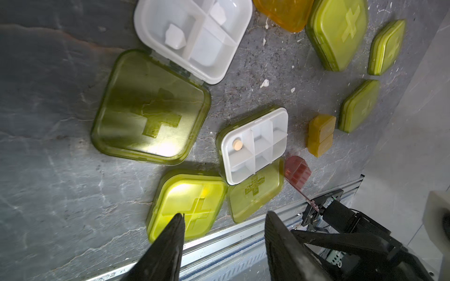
Input: Compared with the cross-marked lid at pixel (253, 192), which side edge of the frame is the yellow-green lid at pixel (153, 109) closer to, right or left?
Output: Left
Input: Reading the picture as a north-up map, is the cross-marked lid at pixel (253, 192) further north than the yellow-green lid at pixel (153, 109)?
Output: No
Input: From the camera's view, which side of the gripper, right or left, is opposite the side the yellow-green lid at pixel (153, 109) is on?
Output: Right
